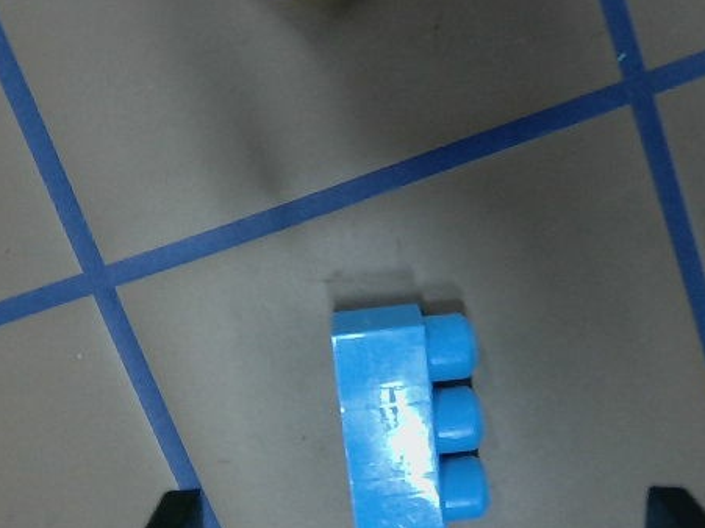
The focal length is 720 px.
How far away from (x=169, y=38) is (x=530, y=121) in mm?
148

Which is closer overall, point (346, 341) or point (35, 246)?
point (346, 341)

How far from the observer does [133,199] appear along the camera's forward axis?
30.1 centimetres

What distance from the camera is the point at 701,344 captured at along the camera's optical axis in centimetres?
31.2

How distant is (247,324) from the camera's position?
312 millimetres

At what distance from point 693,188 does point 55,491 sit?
12.04 inches

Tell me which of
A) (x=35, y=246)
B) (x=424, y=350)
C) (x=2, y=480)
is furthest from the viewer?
(x=2, y=480)

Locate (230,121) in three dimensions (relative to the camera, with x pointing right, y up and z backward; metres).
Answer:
(-0.049, 0.058, -0.293)

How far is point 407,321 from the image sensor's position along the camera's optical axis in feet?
0.938

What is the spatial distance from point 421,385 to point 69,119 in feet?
0.578

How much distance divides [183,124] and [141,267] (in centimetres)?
6.3

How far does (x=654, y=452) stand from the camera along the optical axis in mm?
323

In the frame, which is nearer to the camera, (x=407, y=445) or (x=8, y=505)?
(x=407, y=445)

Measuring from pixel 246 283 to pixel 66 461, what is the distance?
11.5cm

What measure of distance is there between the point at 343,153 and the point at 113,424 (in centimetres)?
15.5

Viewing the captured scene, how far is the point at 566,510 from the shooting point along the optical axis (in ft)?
1.083

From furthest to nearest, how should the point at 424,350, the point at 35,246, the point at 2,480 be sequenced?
the point at 2,480 → the point at 35,246 → the point at 424,350

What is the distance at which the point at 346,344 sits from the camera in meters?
0.281

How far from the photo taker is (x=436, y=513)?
0.295 meters

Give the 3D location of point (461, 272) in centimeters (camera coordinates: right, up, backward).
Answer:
(4.6, -0.4, -30.6)

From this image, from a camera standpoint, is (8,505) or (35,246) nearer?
(35,246)

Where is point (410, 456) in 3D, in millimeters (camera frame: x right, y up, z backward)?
(23, -76, -290)

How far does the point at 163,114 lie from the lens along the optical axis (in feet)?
0.961
